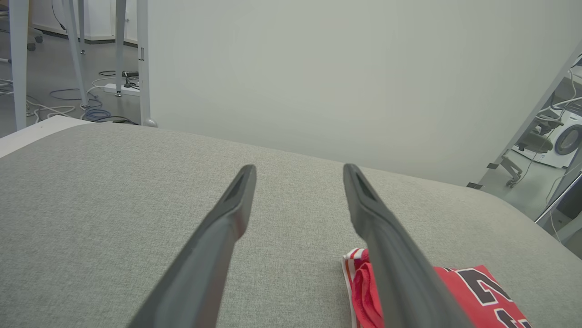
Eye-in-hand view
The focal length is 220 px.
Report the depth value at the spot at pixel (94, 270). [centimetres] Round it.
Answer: About 19 centimeters.
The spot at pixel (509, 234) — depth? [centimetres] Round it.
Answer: About 42 centimeters.
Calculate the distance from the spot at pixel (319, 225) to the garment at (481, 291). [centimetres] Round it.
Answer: About 20 centimeters.
